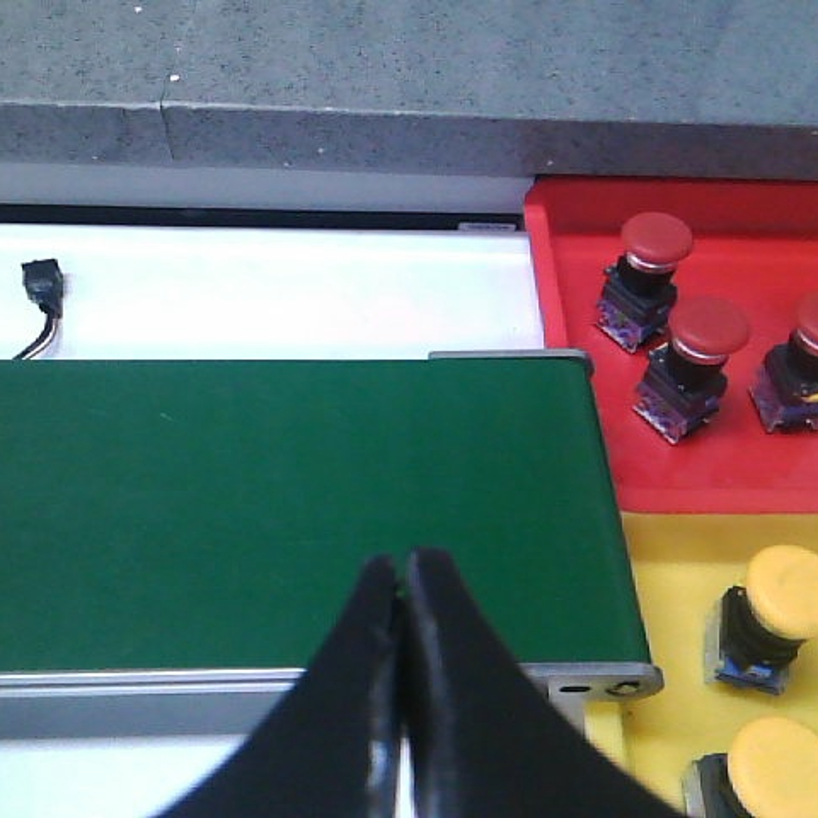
Q: To measure how far the yellow button at pixel [786, 774] is from the gripper, holding the tape's zero end at the gripper, which way would the tape run as seen from the camera, right or left?
a: left
b: right
A: b
Q: To centre the red-capped button at pixel [656, 239] in the shot, which way should the camera pan, right or left?
a: right
b: left
A: a
Q: Scanning the photo from its right edge to its left, does the centre come after or before the yellow button at pixel [786, 774]?
a: before
b: after
A: b
Q: If a grayscale depth render shows close things white and distant things black, which would be whiter, the red button at pixel [709, 328] or the yellow button at pixel [786, 774]?
a: the yellow button
b: the red button
A: a
Q: Flicking between left and right images of a stereo camera here, which would appear to jump more: the yellow button at pixel [786, 774] or the red button at pixel [709, 328]?
a: the red button
b: the yellow button
A: b
Q: After a quarter turn clockwise of the image, which of the red-capped button at pixel [656, 239] or the yellow button at pixel [786, 774] lies closer to the left edge?
a: the yellow button
b: the red-capped button
A: a
